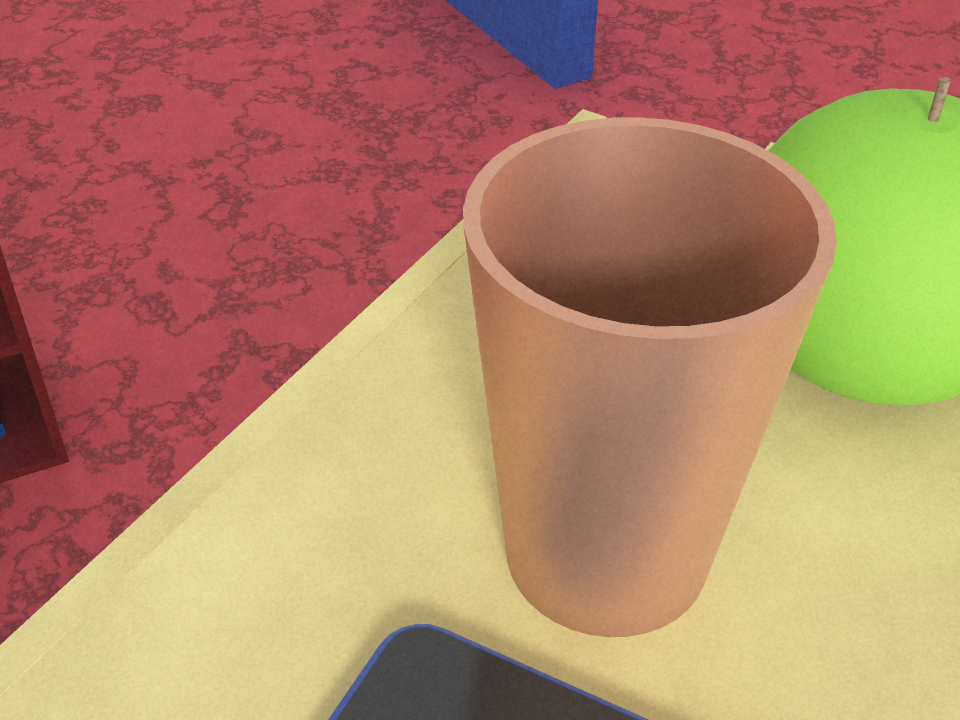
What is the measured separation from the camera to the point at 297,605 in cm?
27.0

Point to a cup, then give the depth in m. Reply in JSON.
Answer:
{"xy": [624, 402], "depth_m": 0.206}

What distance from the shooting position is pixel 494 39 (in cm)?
272.6

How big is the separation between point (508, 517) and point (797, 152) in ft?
0.37

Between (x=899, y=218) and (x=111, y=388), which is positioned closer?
(x=899, y=218)

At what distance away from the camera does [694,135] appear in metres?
0.24

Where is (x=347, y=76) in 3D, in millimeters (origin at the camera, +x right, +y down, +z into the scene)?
(-281, -601, 2614)

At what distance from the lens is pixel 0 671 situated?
25.7 cm

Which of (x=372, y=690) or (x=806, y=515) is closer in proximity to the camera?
(x=372, y=690)

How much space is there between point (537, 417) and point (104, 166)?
7.519ft

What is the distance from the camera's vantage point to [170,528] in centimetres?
28.5

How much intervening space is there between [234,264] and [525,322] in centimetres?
199.1

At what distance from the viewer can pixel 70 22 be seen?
2.78m

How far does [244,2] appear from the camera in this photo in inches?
112.53

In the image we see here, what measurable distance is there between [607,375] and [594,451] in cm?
2.1

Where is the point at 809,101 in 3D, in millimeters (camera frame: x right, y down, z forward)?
(682, -535, 2554)

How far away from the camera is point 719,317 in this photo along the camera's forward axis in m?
0.25

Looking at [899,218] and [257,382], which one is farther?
[257,382]
